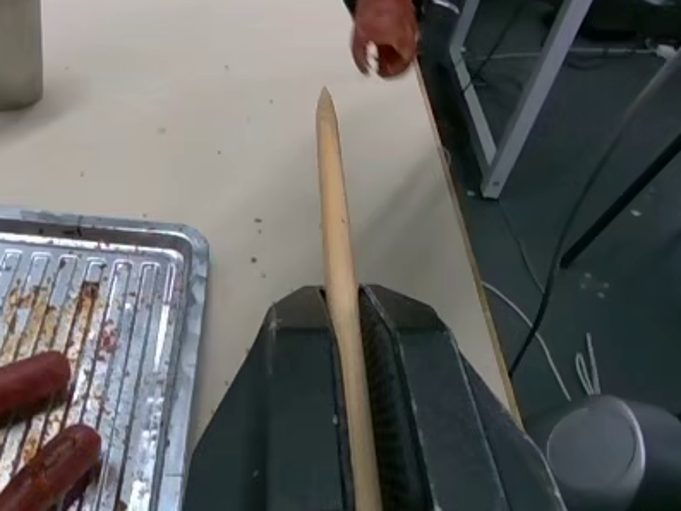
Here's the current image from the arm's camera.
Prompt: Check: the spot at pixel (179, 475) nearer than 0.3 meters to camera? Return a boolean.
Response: true

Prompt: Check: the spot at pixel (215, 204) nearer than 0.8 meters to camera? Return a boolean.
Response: true

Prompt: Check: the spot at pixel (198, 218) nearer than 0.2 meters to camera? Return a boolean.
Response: false

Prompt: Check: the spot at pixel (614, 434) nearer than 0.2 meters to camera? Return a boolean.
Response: false

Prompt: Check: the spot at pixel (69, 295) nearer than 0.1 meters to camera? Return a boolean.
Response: false

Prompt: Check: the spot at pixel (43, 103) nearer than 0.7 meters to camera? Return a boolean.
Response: true

